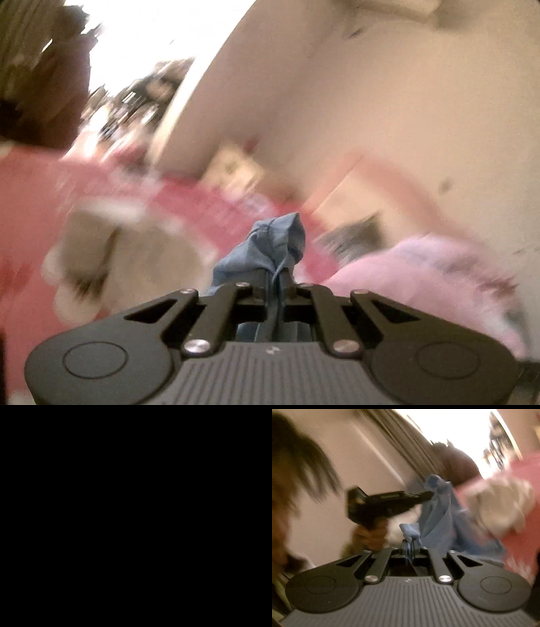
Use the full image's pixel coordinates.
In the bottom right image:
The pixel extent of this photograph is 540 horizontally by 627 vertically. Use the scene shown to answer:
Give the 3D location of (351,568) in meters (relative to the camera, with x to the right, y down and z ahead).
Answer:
(-0.034, 0.028, 0.065)

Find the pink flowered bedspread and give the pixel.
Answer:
(523, 476)

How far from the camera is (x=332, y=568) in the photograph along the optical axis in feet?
0.199

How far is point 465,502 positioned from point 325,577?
27.40 inches

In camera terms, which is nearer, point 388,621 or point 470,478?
point 388,621

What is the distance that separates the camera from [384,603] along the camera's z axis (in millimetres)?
43

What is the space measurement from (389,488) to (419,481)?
525 millimetres

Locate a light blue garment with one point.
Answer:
[441, 512]

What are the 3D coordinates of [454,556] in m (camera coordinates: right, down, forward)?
(0.033, 0.025, 0.082)

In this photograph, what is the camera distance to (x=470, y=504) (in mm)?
604

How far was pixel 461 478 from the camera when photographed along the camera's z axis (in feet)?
4.164

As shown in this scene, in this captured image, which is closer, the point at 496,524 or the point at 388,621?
the point at 388,621

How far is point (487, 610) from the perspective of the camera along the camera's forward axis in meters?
0.033

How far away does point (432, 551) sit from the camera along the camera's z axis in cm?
9.4

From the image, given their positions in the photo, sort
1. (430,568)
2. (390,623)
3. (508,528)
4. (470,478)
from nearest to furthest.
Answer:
(390,623)
(430,568)
(508,528)
(470,478)

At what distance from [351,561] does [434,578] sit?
0.182 ft

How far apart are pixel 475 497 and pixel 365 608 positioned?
0.684 meters

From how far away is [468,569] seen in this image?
6.3 centimetres

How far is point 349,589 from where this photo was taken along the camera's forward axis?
0.047 m
